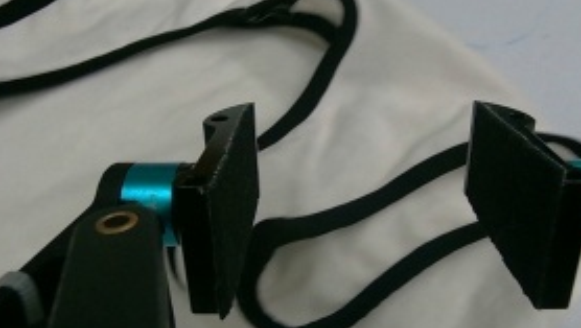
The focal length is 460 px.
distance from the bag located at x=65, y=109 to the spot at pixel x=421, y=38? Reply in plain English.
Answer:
About 17.7 cm.
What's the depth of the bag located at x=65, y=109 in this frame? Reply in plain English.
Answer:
Around 21.1 cm.
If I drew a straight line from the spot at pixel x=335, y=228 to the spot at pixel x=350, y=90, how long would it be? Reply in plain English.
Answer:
I'd say 7.3 cm.
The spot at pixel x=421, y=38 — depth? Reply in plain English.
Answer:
Estimated at 23.3 cm.
